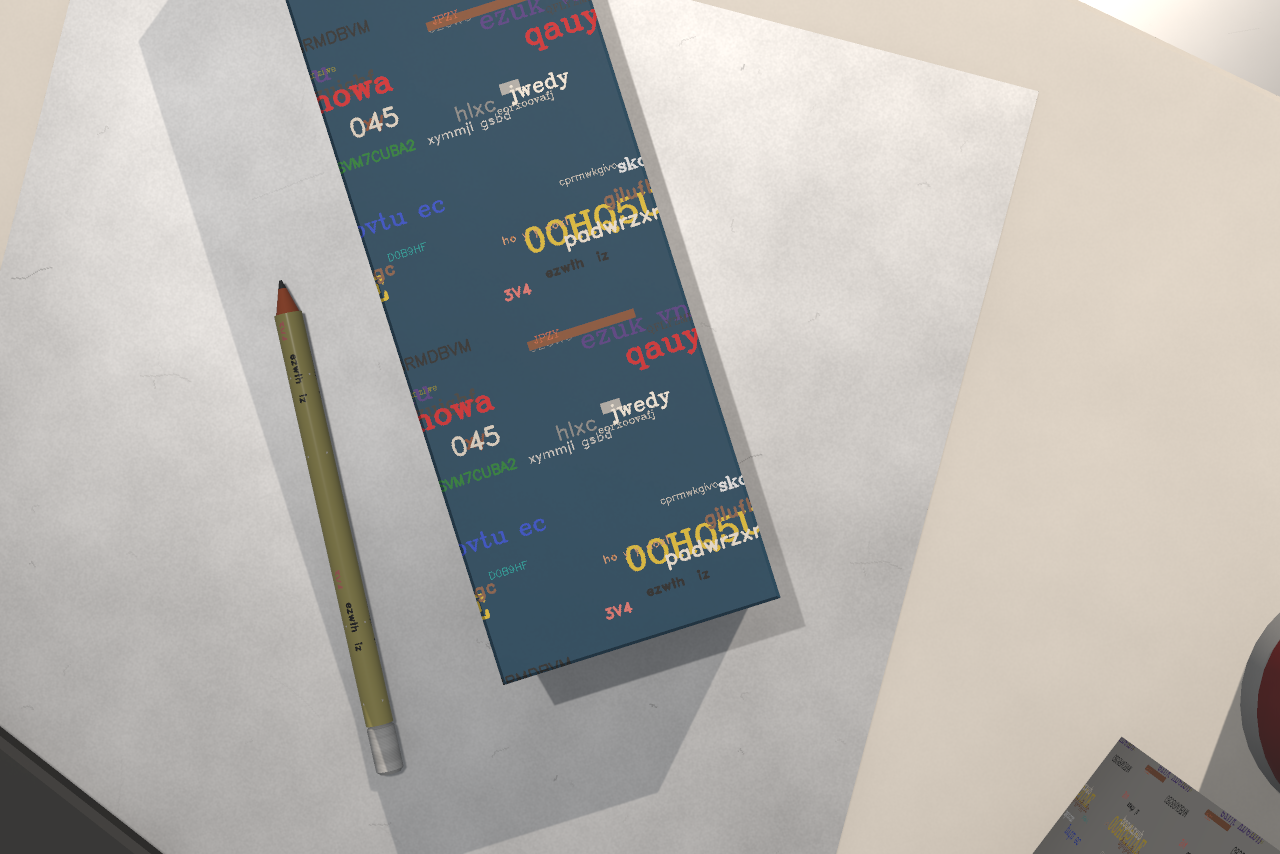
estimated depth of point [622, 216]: 46 centimeters.
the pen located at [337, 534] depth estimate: 52 centimeters.
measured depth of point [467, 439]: 46 centimeters.
